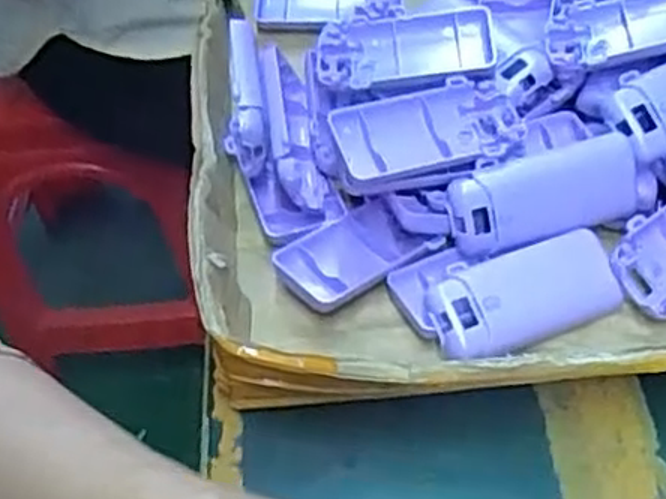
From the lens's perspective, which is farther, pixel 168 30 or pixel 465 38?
pixel 168 30

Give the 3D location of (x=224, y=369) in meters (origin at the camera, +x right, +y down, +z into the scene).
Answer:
(-0.048, 0.053, 0.391)

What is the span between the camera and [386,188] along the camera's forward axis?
439mm

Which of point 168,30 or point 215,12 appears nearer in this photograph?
point 215,12

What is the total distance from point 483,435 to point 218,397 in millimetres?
124

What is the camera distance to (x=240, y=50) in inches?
19.06

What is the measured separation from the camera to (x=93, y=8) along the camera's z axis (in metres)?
0.824

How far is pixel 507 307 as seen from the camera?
0.403m

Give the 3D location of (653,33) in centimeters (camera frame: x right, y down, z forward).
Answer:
(16.8, -11.3, 45.9)

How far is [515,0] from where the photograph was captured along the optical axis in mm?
531

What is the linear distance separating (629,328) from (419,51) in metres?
0.188

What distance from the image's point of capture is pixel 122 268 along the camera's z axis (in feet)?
5.327

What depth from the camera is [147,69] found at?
33.42 inches

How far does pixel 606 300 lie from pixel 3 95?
2.635 feet

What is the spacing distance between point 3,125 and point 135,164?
155 mm

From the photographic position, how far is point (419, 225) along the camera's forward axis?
443 mm

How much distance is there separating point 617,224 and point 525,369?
0.402ft

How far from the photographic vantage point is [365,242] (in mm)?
458

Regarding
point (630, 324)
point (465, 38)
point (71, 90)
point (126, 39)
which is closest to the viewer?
point (630, 324)

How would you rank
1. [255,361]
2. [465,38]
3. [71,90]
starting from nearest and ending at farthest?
[255,361]
[465,38]
[71,90]

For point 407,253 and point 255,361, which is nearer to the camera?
point 255,361

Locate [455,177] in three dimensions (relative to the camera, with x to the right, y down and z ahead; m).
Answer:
(0.060, -0.035, 0.432)

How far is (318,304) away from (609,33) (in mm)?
215
